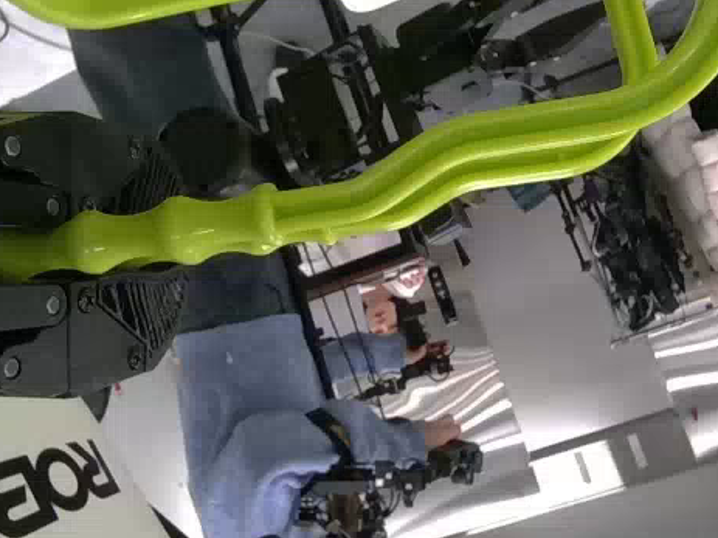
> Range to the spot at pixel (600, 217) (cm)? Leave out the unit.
304.5
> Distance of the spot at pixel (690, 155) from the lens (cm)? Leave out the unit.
283.0
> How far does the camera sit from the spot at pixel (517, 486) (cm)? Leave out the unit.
374.8
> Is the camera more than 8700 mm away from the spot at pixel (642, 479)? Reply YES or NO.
NO
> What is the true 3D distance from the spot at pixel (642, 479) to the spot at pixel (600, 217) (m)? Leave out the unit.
1.633
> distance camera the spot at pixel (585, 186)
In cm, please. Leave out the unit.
314.2
